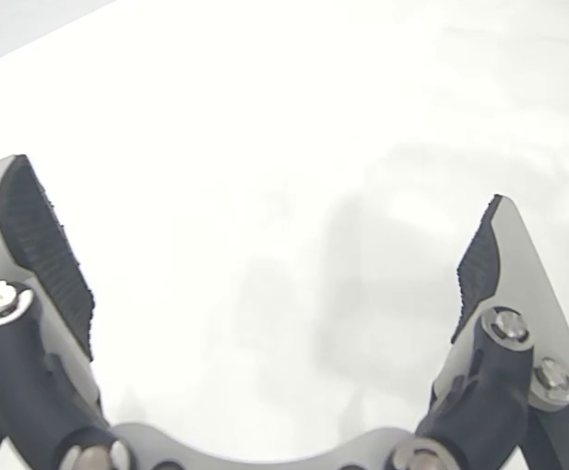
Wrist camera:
> What is the distance between the camera and point (228, 445)? No need to be exact.
24 cm
> Out of point (359, 391) and point (50, 6), which one is the farther away?
point (50, 6)
> Please tell me the depth of point (14, 45) as seen from the camera. No need to be exact.
131 cm
> Would you say point (384, 8) is behind point (382, 352), depth-wise, from the camera's view?
yes
> How far is point (226, 357) to point (359, 391)? No need to be exact.
7 cm
> is point (226, 357) closer than 63 cm to the camera
yes
